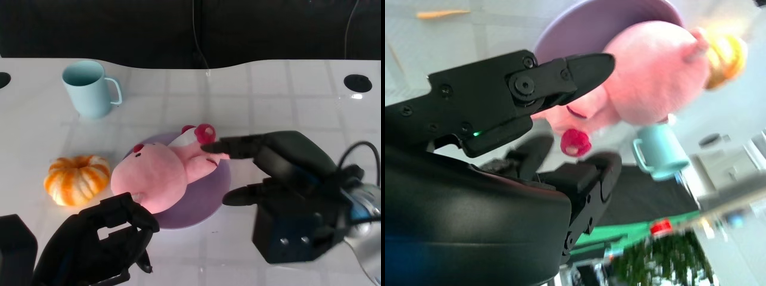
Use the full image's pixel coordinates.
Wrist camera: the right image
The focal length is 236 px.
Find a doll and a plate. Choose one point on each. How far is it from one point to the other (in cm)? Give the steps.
Doll: pixel (653, 78), depth ≈ 21.7 cm
Plate: pixel (581, 20), depth ≈ 23.9 cm
Gap across the image ≈ 9.3 cm
Depth gap = 23.9 − 21.7 = 2.2 cm
Distance = √(gap across the image² + depth gap²) = √(9.3² + 2.2²) = 9.6 cm
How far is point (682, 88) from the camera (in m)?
0.217
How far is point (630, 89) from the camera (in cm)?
22.4
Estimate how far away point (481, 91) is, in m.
0.072
